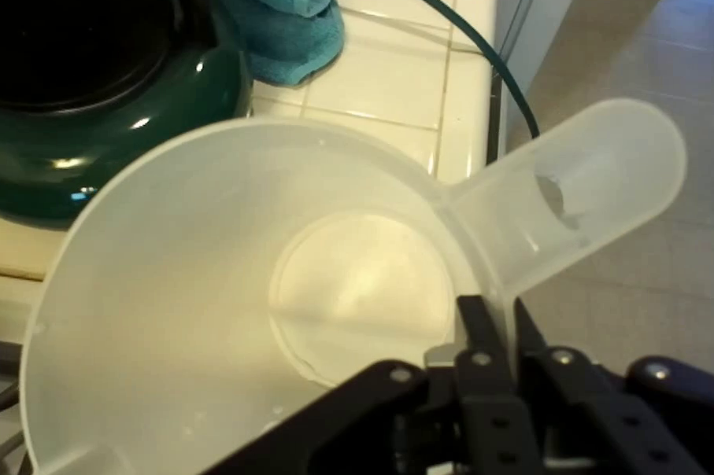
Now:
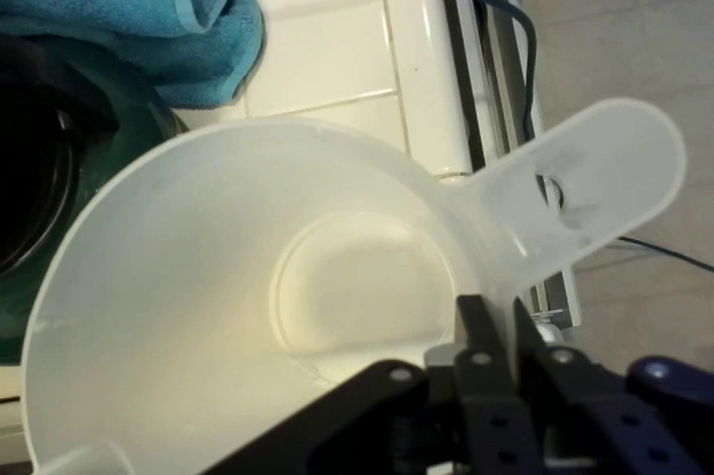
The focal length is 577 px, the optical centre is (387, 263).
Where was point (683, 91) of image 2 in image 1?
[611, 285]
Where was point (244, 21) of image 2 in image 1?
[333, 28]
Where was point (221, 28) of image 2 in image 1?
[314, 24]
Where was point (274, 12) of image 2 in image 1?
[354, 36]
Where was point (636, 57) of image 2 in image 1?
hidden
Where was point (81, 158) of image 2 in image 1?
[173, 54]
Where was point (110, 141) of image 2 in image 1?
[202, 54]
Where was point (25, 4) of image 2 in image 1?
out of view
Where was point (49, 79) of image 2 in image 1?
out of view
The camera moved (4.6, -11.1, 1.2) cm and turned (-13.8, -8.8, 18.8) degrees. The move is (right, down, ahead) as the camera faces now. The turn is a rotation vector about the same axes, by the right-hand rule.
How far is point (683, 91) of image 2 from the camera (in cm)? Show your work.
Match in image 1: (611, 285)
Lens distortion: small
Without the rotation = (611, 285) rotated by (13.8, 8.8, -18.8) degrees = (700, 44)
Parallax in y = 44 − 91 = -47 px
Pixels from centre = 44 − 263 = -219 px
Depth = (focal length × move down − pixels from centre × move ahead) / parallax = (577 × (-11.1) − (-219) × 1.2) / (-47) = (-6404.7 − (-262.8)) / (-47) = -6141.9 / (-47) = 130.7 cm
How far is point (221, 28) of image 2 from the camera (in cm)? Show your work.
Match in image 1: (314, 24)
Lens distortion: small
Without the rotation = (314, 24) rotated by (13.8, 8.8, -18.8) degrees = (292, -123)
Parallax in y = -123 − 28 = -151 px
Pixels from centre = -123 − 263 = -386 px
Depth = (focal length × move down − pixels from centre × move ahead) / parallax = (577 × (-11.1) − (-386) × 1.2) / (-151) = (-6404.7 − (-463.2)) / (-151) = -5941.5 / (-151) = 39.3 cm
